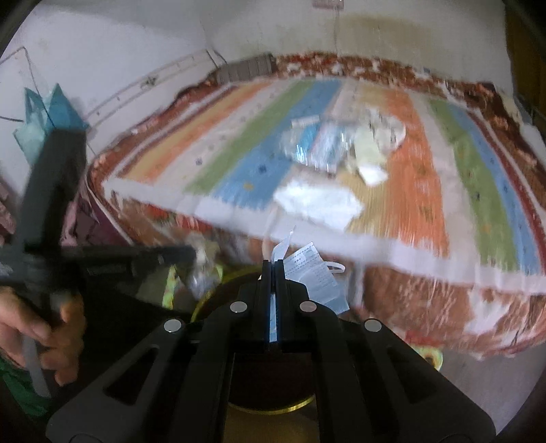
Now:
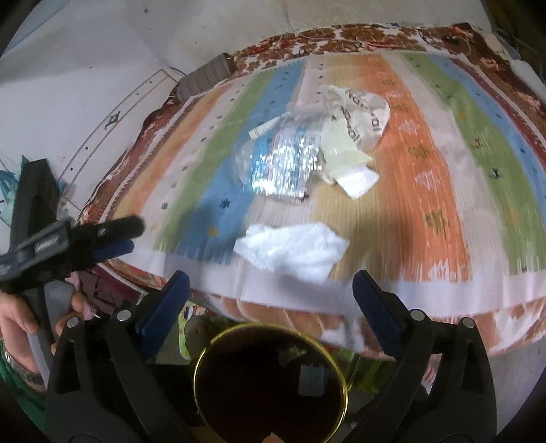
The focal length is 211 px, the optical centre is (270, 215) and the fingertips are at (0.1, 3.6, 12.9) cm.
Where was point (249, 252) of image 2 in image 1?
[286, 201]
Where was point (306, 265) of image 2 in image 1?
[332, 215]
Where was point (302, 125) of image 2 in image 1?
[341, 125]
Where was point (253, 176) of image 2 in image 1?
[300, 148]
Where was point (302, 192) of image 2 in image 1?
[334, 168]
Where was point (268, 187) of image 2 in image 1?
[310, 159]
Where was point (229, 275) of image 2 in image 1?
[261, 219]
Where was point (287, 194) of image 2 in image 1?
[323, 167]
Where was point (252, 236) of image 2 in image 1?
[291, 189]
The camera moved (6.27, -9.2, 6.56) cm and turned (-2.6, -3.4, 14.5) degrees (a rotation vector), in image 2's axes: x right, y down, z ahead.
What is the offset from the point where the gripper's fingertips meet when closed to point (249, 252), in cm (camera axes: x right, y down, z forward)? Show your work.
Same point in image 1: (286, 201)
Lens distortion: small
Without the rotation = (286, 201) rotated by (2.6, 3.4, -14.5) degrees = (293, 186)
Shift in y = 186 − 252 = -66 px
Pixels from centre = 186 − 215 = -29 px
Depth = (focal length × move down − pixels from centre × move ahead) ÷ shift = (211 × (-9.2) − (-29) × 6.56) ÷ (-66) = (-1941.2 − (-190.24)) ÷ (-66) = -1750.96 ÷ (-66) = 26.5 cm
Right of the camera = (x − centre x) × depth ÷ focal length = (249 − 270) × 26.5 ÷ 211 = -2.6 cm
Down from the camera = (y − centre y) × depth ÷ focal length = (252 − 215) × 26.5 ÷ 211 = 4.6 cm
Offset = (right, down, depth) − fingertips = (-2.6, 4.6, 26.5) − (0.1, 3.6, 12.9) = (-2.7, 1.0, 13.6) cm
Between the fingers? no
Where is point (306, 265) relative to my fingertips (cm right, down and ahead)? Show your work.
Same point in image 1: (332, 215)
Lens distortion: small
Without the rotation = (332, 215) rotated by (2.6, 3.4, -14.5) degrees = (343, 188)
Shift in y = 188 − 265 = -77 px
Pixels from centre = 188 − 215 = -27 px
Depth = (focal length × move down − pixels from centre × move ahead) ÷ shift = (211 × (-9.2) − (-27) × 6.56) ÷ (-77) = (-1941.2 − (-177.12)) ÷ (-77) = -1764.08 ÷ (-77) = 22.9 cm
Right of the camera ≈ 4.0 cm
Down from the camera ≈ 5.6 cm
Offset = (right, down, depth) − fingertips = (4.0, 5.6, 22.9) − (0.1, 3.6, 12.9) = (3.9, 2.0, 10.0) cm
Between the fingers? no
